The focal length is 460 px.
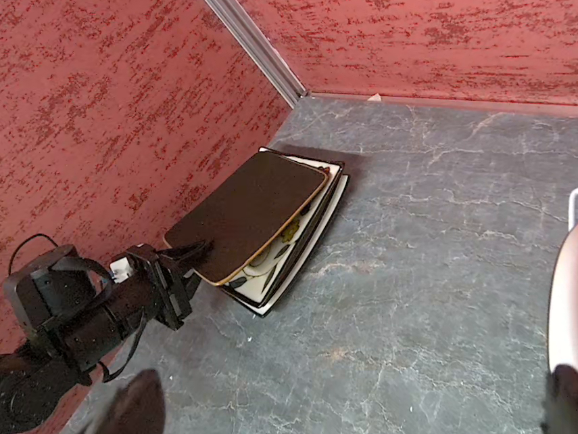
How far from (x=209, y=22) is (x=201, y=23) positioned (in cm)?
1.6

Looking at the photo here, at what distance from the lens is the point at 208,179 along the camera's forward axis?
2.939ft

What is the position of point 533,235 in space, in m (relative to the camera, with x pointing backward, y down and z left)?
(-0.452, 0.018, -0.255)

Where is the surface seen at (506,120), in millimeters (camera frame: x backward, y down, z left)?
(-547, -115, -281)

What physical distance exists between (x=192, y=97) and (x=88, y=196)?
22.8 cm

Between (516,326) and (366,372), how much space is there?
6.34 inches

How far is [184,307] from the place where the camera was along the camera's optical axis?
63.0cm

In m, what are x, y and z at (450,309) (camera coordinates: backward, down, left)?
(-0.474, 0.087, -0.169)

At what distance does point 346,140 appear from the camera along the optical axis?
73.8cm

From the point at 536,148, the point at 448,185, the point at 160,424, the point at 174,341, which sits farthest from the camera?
the point at 174,341

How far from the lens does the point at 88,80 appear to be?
739 mm

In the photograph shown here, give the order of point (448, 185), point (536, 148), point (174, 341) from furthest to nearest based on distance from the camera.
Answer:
point (174, 341), point (448, 185), point (536, 148)

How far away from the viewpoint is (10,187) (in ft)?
2.36

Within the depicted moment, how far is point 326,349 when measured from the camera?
21.66 inches

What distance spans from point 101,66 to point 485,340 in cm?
66.3

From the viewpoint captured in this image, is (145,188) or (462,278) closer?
(462,278)

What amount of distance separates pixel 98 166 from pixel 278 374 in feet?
1.43

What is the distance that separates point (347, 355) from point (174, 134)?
1.624 feet

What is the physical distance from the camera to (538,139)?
0.50m

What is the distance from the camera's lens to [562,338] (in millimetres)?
212

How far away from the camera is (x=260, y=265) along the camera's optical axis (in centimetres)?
64.4

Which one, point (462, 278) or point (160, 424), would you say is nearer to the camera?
point (160, 424)
